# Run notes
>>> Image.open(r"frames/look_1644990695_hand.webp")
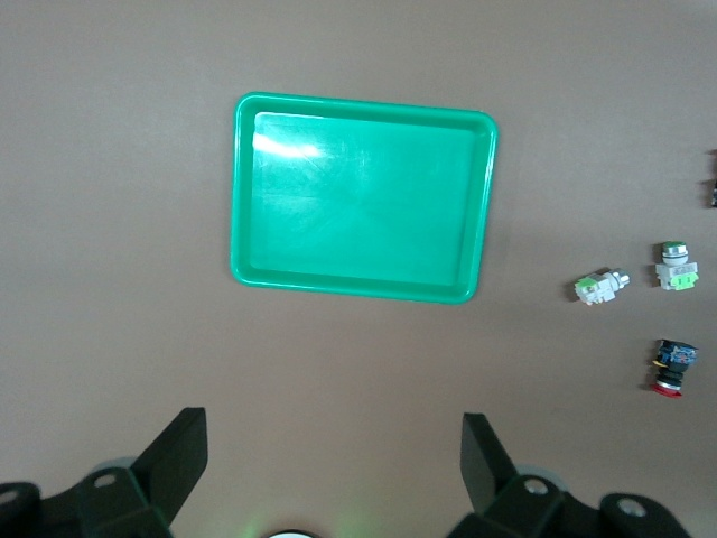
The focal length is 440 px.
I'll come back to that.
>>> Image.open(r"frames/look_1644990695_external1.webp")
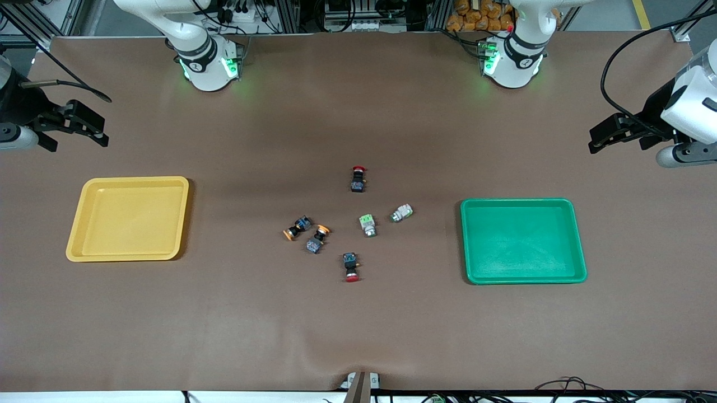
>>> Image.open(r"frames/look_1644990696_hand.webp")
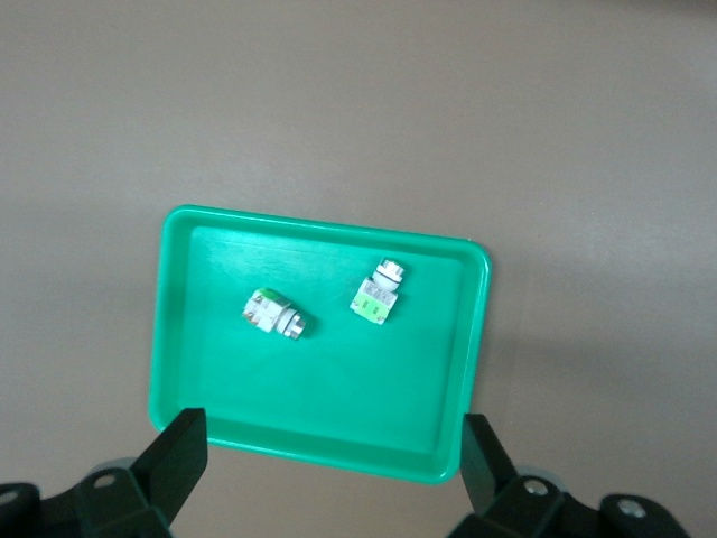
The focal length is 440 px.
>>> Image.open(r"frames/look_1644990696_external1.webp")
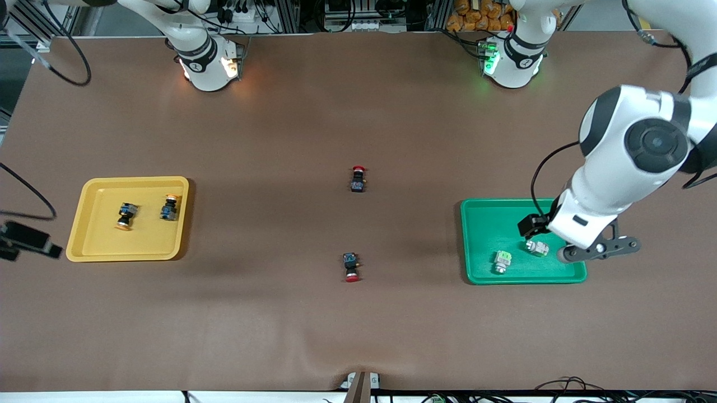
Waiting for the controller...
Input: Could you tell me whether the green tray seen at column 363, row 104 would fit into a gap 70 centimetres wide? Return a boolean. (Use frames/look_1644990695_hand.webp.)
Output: True
